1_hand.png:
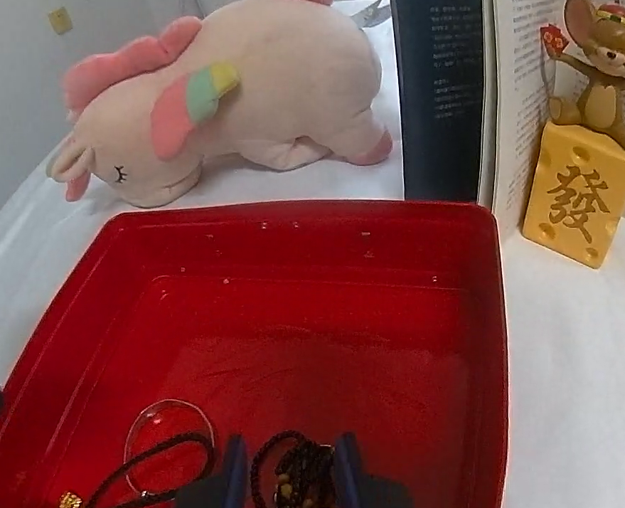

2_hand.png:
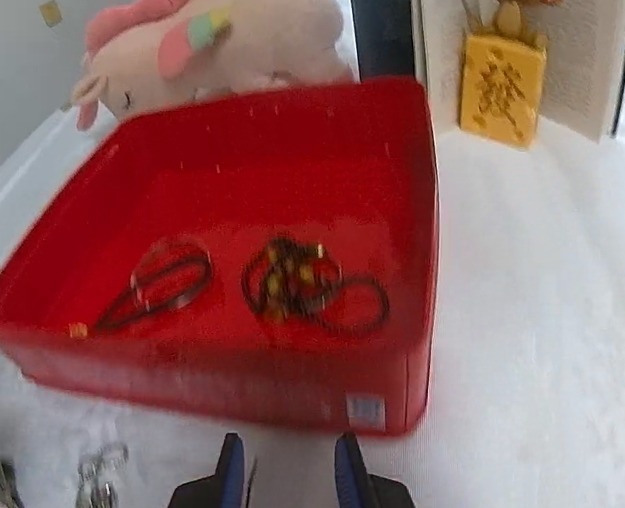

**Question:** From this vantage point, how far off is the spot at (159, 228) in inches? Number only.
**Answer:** 12.9

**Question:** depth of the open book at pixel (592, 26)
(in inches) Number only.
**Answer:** 10.5

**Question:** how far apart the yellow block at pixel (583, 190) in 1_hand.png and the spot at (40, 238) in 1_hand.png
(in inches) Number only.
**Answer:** 20.2

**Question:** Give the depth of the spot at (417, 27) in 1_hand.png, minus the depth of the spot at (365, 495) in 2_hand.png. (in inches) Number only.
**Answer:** 5.4

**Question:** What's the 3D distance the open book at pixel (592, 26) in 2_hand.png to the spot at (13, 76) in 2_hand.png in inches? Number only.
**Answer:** 59.0

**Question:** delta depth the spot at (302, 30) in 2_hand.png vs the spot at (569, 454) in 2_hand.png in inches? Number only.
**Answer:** 9.5

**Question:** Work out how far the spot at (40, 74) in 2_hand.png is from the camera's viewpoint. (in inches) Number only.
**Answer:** 47.6

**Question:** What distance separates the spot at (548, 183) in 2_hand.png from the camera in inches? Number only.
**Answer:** 11.6

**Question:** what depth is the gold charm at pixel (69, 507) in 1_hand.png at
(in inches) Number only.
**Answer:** 7.7

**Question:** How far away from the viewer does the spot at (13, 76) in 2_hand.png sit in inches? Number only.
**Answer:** 43.3

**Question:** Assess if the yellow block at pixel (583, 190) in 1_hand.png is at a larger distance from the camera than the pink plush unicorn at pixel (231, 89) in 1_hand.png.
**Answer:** no

